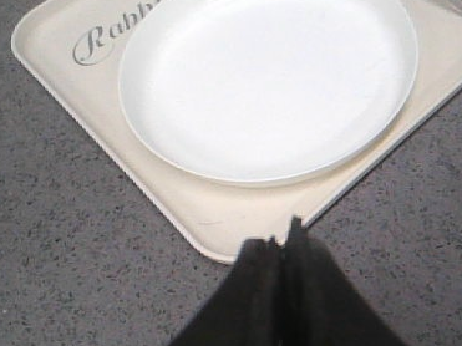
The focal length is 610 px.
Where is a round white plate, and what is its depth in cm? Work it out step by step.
Position in the image: (275, 64)
Edges: (121, 95), (416, 46)
Size in the image = √((416 − 121)² + (95 − 46)²) = 299 px
Real size ≈ 18.0 cm
Depth = focal length × real size ÷ size in the image = 610 × 18.0 ÷ 299 = 36.7 cm
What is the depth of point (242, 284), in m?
0.099
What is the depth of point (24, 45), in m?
0.427
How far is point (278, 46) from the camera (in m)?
0.398
